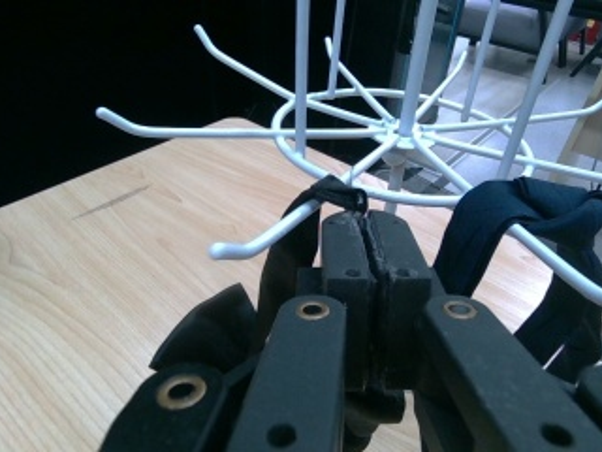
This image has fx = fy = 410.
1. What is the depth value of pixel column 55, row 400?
About 28.5 centimetres.
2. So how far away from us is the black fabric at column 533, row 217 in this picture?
About 11.0 centimetres.
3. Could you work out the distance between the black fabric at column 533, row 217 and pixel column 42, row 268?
About 40.3 centimetres.
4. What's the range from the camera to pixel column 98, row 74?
About 93.3 centimetres.
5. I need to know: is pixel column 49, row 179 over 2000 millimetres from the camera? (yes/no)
No.
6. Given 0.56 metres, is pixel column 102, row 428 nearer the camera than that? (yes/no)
Yes.
